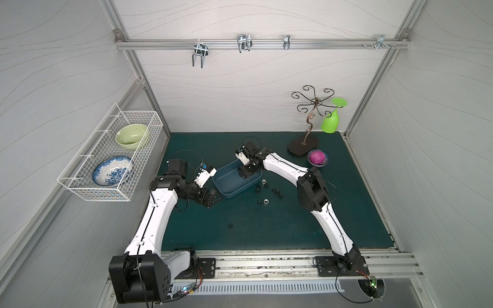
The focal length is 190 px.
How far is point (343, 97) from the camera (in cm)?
103.7
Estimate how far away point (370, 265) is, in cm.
77.5
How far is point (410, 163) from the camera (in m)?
0.788
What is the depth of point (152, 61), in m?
0.915
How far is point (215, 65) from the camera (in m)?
0.896
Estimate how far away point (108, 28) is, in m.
0.760
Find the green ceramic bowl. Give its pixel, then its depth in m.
(129, 137), 0.732 m
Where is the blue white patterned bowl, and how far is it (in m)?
(111, 171), 0.652 m
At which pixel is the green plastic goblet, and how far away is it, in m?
(329, 124), 0.967 m
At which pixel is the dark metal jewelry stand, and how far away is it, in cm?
(299, 149), 113.6 cm
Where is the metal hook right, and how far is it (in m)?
(380, 43), 0.784 m
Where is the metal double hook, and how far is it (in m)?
(200, 49), 0.798 m
